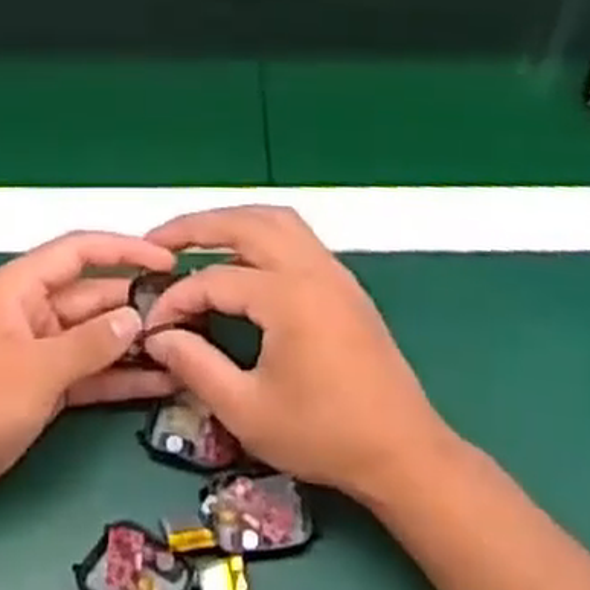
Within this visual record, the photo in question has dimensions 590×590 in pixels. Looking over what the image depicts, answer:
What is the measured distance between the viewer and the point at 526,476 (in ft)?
1.977

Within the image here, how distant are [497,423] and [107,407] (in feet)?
0.700

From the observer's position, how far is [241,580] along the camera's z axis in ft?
1.580

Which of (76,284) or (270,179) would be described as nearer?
(76,284)

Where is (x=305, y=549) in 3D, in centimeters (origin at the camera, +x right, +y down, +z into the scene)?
(0.3, 10.6, 49.1)

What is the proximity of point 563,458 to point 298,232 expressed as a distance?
0.203 metres

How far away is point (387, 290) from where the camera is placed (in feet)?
2.025

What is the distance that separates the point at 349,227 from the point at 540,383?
0.125 meters

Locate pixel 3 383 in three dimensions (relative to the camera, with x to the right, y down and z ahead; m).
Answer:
(-0.120, 0.036, 0.457)

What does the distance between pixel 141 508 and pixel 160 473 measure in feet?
0.060

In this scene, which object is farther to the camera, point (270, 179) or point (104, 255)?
point (270, 179)

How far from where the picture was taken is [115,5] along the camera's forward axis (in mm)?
838

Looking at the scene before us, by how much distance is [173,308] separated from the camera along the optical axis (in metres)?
0.479

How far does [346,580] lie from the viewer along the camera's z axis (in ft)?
1.594

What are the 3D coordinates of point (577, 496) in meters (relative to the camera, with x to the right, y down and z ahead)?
(0.139, 0.098, 0.593)

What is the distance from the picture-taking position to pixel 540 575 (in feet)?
1.372

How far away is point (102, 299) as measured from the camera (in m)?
0.496

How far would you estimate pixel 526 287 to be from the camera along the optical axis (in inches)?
23.54

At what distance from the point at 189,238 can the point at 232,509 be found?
117mm

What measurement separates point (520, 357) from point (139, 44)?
1.352ft
